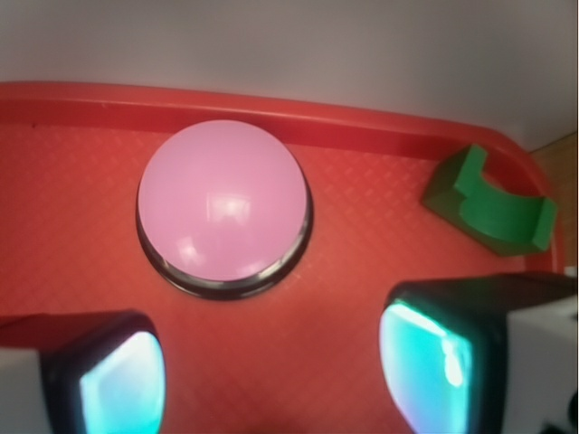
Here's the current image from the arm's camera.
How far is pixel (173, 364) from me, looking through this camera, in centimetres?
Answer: Approximately 13.6 cm
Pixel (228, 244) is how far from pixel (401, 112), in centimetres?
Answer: Approximately 11.6 cm
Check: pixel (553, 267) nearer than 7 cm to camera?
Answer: No
